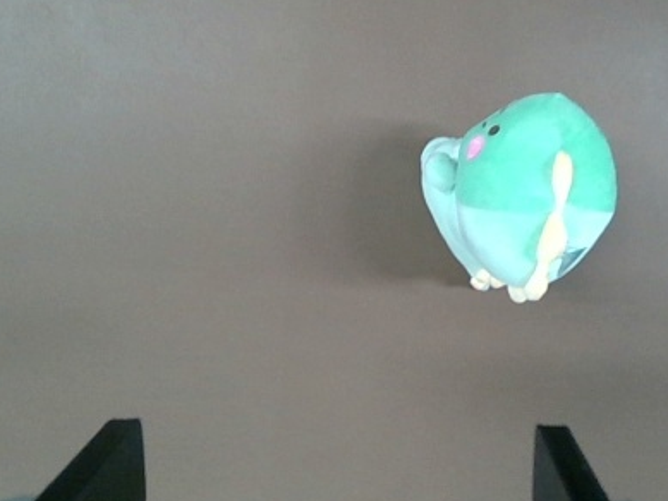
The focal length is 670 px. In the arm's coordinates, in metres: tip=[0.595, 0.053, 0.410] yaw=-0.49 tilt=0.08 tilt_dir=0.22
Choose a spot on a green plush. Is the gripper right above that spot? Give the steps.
Green plush: pixel (519, 191)
Going straight down, the gripper lands at: (343, 236)
Offset right in the picture ~ 0.107 m
Offset up in the picture ~ 0.047 m
Picture right, in the arm's axes = (cos(yaw), sin(yaw)) = (cos(-0.49), sin(-0.49)) = (0.882, -0.471)
Picture up, in the arm's axes = (-sin(yaw), cos(yaw)) = (0.471, 0.882)
Move = offset right * picture right + offset up * picture up = 0.107 * (0.882, -0.471) + 0.047 * (0.471, 0.882) = (0.117, -0.009) m
Target = tip + move = (0.595, 0.053) + (0.117, -0.009) = (0.712, 0.044) m
Length of the move = sqrt(0.117**2 + (-0.009)**2) = 0.117 m
Lined up (within 0.02 m)? 0.117 >= 0.02, so no
